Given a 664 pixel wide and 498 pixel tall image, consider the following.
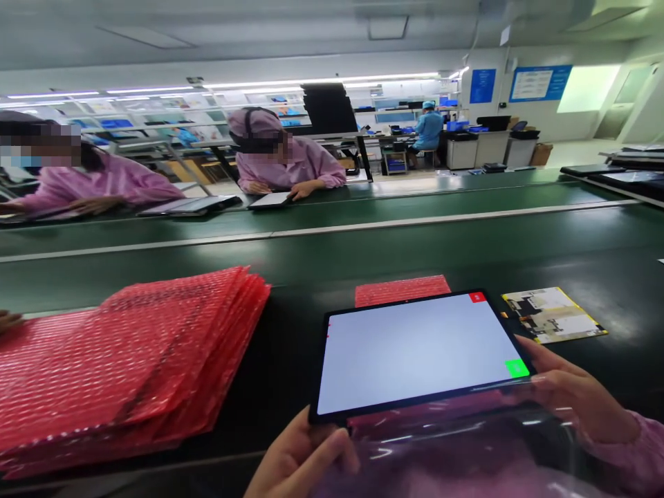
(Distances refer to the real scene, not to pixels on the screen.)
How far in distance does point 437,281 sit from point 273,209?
936mm

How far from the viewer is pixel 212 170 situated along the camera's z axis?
497.5 cm

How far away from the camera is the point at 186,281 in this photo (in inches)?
20.37

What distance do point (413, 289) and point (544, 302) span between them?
264 mm

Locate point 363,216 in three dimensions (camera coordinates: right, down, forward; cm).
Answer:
(22.9, -31.1, 162.6)

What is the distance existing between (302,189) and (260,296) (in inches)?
33.22

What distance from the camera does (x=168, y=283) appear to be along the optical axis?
53.0cm

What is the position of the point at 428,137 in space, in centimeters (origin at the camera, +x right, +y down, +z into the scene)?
(144.5, -232.6, 315.3)

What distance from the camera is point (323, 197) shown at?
1252 mm

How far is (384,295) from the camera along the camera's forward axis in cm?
45.3

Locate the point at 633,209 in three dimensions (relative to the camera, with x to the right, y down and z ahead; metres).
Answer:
(1.146, -0.211, 0.509)

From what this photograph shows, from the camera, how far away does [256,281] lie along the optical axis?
521 mm

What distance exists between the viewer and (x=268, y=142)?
3.859 ft

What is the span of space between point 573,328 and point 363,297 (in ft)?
1.294

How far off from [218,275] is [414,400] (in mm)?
429

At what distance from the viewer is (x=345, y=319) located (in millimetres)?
327

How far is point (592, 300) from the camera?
741mm
